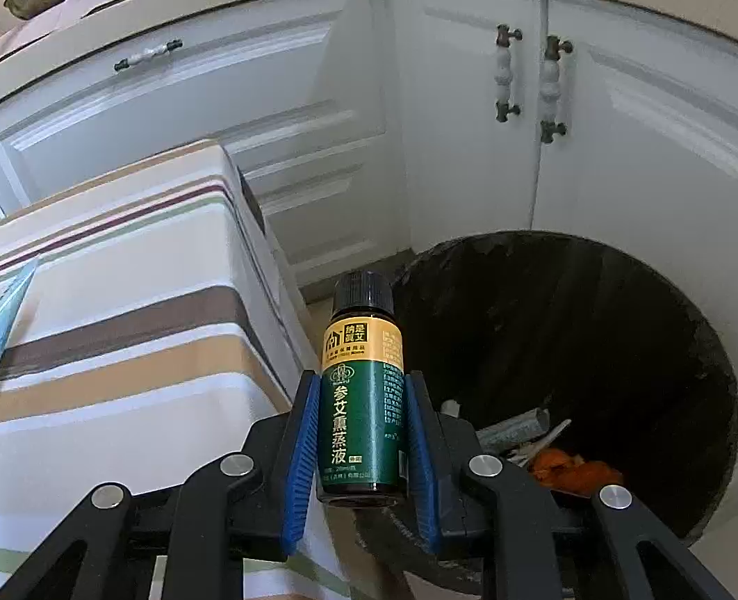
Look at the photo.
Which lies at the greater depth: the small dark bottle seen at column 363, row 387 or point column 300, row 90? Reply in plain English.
In terms of distance to the camera, between the small dark bottle seen at column 363, row 387 and point column 300, row 90 the larger belongs to point column 300, row 90.
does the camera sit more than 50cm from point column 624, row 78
nope
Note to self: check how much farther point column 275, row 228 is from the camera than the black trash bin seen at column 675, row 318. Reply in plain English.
Point column 275, row 228 is more remote from the camera than the black trash bin seen at column 675, row 318 by 59.9cm.
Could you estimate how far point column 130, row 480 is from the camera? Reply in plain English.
Relative to the camera, point column 130, row 480 sits at a depth of 14.4cm.
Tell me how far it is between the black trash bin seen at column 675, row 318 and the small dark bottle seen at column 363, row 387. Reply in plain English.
The segment joining the black trash bin seen at column 675, row 318 and the small dark bottle seen at column 363, row 387 has a length of 28.4cm.
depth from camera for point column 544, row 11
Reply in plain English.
The z-distance from the camera to point column 544, row 11 is 33.8cm.
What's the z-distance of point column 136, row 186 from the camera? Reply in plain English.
Point column 136, row 186 sits 34.2cm from the camera.
